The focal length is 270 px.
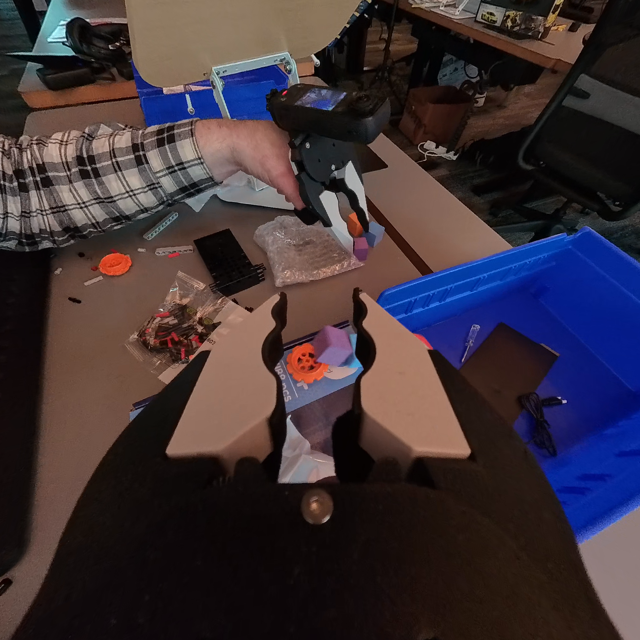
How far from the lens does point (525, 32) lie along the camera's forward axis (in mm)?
1286

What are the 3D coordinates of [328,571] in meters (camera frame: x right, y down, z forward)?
(0.001, 0.039, 0.042)

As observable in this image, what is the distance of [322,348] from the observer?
0.247 m

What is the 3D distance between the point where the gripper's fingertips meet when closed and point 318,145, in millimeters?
228

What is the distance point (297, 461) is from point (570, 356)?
0.369 metres

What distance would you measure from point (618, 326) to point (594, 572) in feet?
0.826

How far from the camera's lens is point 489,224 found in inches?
63.07

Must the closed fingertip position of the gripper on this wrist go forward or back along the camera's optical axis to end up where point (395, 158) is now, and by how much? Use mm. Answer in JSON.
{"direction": "forward", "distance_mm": 435}

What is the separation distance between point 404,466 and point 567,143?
4.794 feet

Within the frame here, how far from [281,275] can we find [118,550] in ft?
1.093

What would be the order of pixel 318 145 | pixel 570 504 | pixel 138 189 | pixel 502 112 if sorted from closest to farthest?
1. pixel 570 504
2. pixel 318 145
3. pixel 138 189
4. pixel 502 112

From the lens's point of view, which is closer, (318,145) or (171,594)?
(171,594)

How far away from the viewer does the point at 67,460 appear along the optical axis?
0.870ft

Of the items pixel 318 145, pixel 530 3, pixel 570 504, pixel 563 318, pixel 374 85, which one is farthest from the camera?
pixel 374 85

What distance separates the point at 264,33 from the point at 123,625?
1.829 feet

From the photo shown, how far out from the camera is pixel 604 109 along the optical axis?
0.887 meters

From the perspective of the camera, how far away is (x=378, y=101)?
23.2 centimetres

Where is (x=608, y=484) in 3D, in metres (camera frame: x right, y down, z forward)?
(0.214, 0.122, 0.199)

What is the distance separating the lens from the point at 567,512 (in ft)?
0.613

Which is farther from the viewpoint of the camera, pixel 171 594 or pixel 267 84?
pixel 267 84

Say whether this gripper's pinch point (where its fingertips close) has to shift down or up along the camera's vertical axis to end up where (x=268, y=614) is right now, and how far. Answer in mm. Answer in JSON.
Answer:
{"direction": "down", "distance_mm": 57}

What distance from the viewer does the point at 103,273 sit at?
0.392 m

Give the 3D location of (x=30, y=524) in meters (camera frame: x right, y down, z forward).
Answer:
(-0.257, 0.181, 0.238)

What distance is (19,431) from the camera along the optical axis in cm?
26.6

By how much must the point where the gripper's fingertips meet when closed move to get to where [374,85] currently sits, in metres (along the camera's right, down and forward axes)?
(0.537, -2.296, 2.498)

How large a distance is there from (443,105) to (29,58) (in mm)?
2138

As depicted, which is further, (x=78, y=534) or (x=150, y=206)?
(x=150, y=206)
